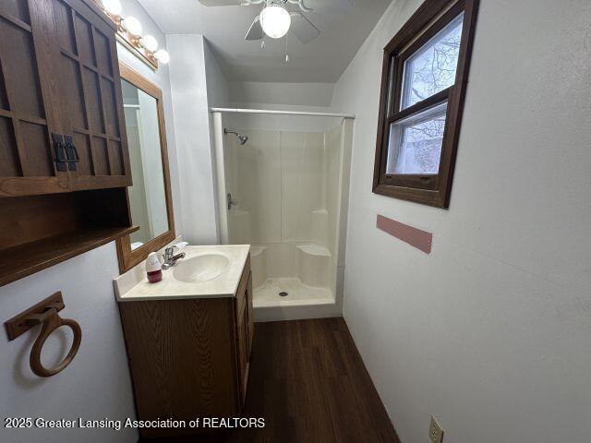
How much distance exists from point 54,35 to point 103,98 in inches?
6.9

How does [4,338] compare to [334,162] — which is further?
[334,162]

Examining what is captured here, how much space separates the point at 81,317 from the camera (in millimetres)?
814

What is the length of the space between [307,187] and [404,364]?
6.64ft

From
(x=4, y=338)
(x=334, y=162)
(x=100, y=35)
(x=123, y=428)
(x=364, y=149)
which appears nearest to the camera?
(x=4, y=338)

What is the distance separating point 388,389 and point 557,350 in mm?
1051

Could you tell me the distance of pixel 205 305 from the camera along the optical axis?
1040mm

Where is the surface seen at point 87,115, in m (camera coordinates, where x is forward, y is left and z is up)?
(0.64, 0.63, 0.32)

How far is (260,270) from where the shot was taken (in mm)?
2598

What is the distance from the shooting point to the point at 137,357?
1067 millimetres

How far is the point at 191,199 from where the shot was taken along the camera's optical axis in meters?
1.69

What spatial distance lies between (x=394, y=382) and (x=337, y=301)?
3.12 ft

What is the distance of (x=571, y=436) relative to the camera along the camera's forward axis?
49 cm

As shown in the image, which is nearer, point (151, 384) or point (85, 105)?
point (85, 105)

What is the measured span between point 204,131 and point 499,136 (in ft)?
5.46

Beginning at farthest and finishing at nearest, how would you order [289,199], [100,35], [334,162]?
[289,199] > [334,162] > [100,35]

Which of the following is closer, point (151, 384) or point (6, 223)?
point (6, 223)

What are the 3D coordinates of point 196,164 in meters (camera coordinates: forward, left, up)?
(1.63, 0.77, 0.44)

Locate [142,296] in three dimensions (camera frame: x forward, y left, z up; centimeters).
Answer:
(101, 73, -36)

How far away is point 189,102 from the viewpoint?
154cm

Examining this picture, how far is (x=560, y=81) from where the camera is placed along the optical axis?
1.64 ft

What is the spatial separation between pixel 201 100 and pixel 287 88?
1154 millimetres

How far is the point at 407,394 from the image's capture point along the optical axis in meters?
1.09
